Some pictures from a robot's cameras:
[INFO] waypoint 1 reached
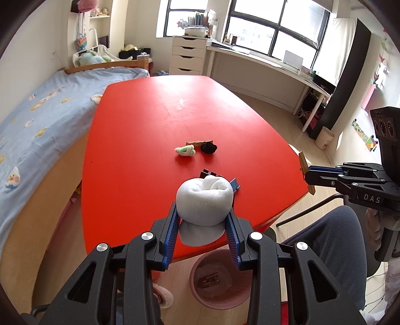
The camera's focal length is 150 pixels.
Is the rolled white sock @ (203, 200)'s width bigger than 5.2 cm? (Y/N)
N
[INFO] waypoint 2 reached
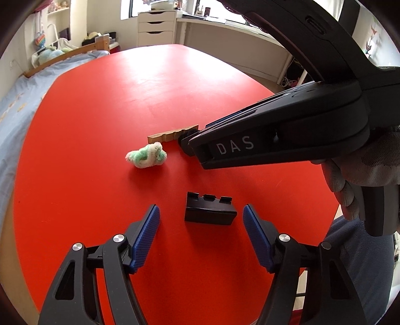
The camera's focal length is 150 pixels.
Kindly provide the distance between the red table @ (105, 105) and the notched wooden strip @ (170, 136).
14.2 cm
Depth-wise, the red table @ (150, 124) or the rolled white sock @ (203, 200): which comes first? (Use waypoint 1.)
The rolled white sock
